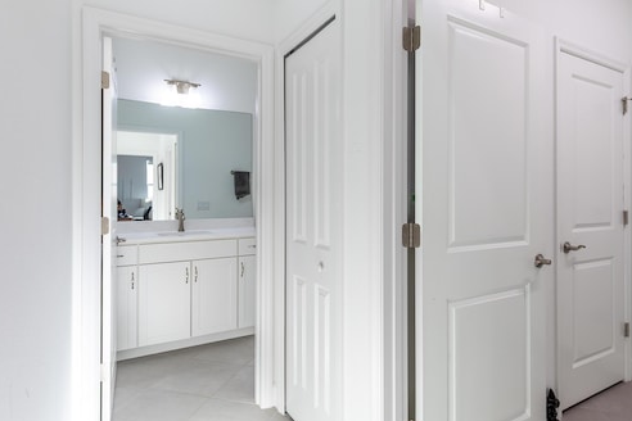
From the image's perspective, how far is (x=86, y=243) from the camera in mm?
1662

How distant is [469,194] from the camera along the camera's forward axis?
1.39 meters

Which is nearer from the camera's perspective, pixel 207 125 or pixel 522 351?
pixel 522 351

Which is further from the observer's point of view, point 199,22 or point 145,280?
point 145,280

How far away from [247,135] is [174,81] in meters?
0.87

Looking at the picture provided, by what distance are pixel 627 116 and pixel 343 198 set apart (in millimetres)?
2207

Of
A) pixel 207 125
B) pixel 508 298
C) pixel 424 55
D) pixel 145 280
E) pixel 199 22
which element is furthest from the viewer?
pixel 207 125

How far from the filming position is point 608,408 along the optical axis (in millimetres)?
2133

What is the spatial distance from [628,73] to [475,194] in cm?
192

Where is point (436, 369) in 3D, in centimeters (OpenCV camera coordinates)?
(44, 57, 134)

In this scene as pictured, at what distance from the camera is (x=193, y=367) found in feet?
8.85

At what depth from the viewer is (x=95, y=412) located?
1.73 meters

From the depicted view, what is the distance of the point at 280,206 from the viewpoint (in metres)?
2.05

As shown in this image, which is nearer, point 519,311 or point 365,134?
point 365,134

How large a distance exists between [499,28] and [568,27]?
91cm

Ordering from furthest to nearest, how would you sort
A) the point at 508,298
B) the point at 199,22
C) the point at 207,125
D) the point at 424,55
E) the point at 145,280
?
the point at 207,125, the point at 145,280, the point at 199,22, the point at 508,298, the point at 424,55

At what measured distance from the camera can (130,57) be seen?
9.12 ft

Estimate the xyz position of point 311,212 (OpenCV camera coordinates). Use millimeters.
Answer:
(-21, 5, 1763)

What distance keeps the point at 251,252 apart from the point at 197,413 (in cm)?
131

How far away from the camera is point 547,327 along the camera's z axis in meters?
1.95

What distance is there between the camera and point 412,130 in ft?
4.40

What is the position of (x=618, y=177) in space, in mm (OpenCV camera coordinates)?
(1966, -217, 2295)

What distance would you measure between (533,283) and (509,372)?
1.31 feet
